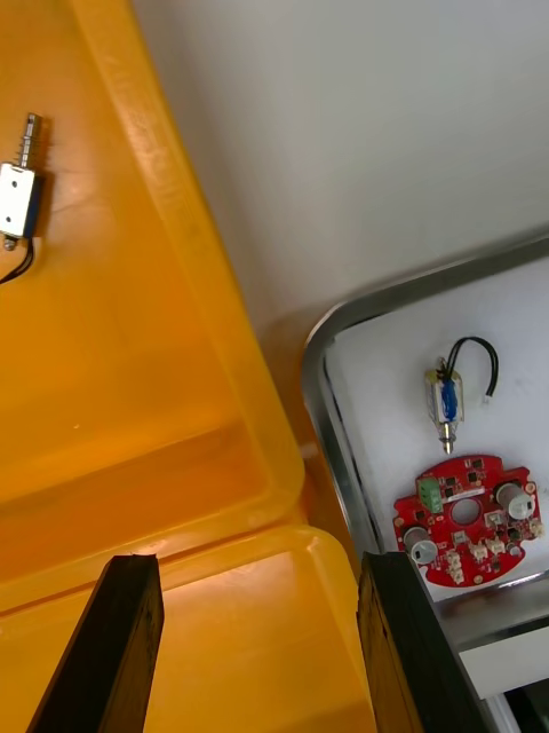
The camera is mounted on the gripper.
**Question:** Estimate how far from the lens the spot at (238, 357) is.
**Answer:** 173 mm.

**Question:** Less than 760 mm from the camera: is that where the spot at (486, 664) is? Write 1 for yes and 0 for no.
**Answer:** 1

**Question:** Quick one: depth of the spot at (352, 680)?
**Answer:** 336 mm.

